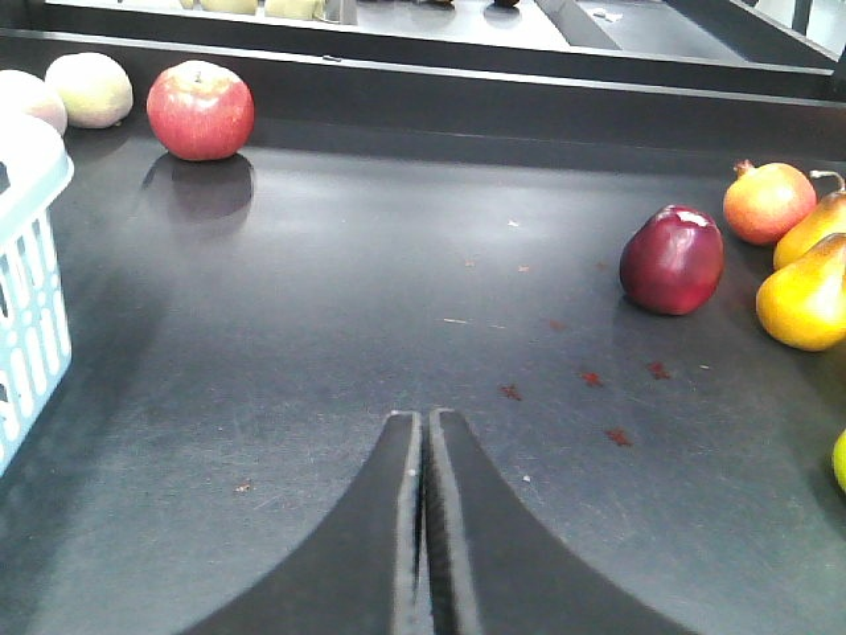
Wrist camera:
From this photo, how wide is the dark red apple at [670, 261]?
roughly 75mm
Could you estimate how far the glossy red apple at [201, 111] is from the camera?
roughly 631mm
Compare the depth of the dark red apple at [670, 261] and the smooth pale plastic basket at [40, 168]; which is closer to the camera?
the smooth pale plastic basket
